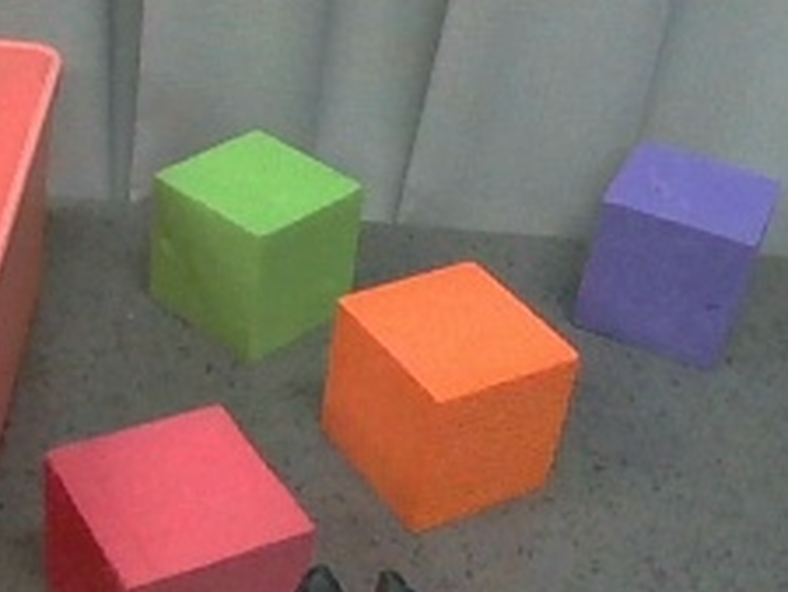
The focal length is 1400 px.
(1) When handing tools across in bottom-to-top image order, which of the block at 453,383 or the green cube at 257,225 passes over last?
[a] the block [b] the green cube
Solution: [b]
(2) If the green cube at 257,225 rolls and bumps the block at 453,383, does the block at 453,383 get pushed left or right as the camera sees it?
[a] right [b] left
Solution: [a]
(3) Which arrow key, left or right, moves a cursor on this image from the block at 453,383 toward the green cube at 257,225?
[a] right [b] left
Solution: [b]
